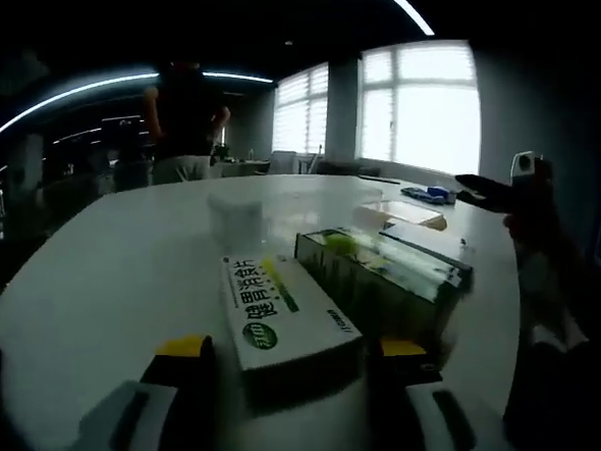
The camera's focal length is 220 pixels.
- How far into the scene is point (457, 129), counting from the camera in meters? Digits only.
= 1.61
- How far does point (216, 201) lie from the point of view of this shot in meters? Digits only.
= 0.26
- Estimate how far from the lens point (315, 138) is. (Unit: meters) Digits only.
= 3.35
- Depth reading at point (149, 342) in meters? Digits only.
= 0.10
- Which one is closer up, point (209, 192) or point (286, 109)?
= point (209, 192)
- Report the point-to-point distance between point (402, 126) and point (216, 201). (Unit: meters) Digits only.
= 2.60
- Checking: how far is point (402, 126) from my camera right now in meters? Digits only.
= 2.16
